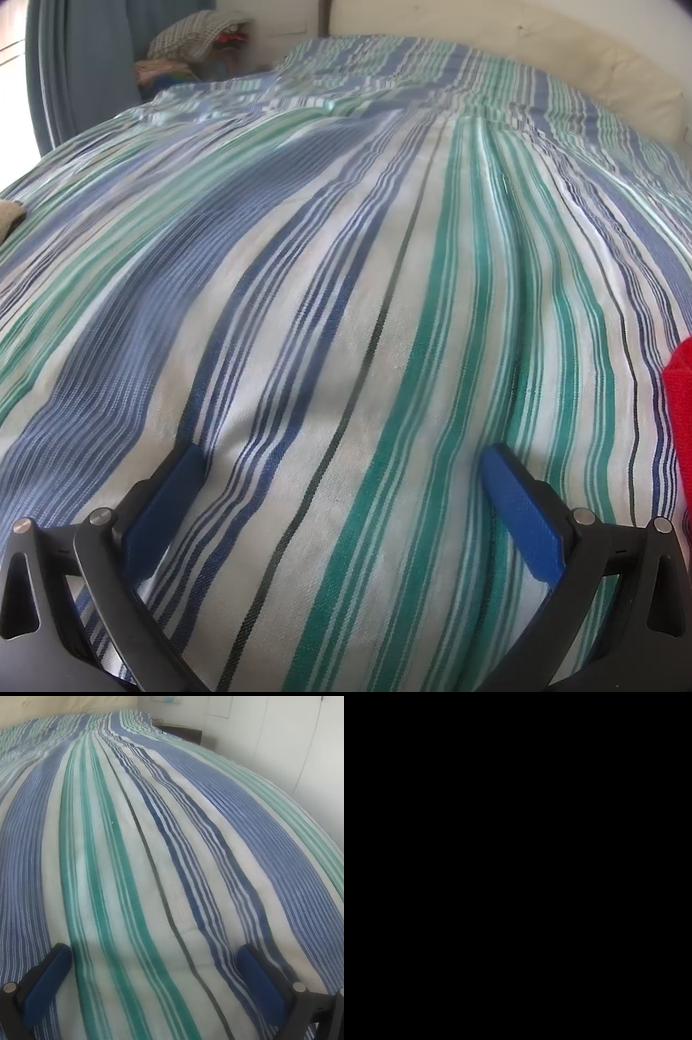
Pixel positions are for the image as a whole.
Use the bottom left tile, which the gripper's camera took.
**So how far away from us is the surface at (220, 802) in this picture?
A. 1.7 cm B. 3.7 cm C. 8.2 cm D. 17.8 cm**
D. 17.8 cm

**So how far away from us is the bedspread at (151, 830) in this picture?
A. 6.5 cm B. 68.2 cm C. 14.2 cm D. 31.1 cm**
C. 14.2 cm

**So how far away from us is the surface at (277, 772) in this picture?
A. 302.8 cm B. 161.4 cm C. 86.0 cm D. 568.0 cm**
C. 86.0 cm

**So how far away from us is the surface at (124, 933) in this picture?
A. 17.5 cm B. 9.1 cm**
B. 9.1 cm

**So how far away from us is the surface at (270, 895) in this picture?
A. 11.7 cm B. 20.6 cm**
A. 11.7 cm

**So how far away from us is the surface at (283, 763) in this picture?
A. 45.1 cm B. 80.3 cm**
B. 80.3 cm

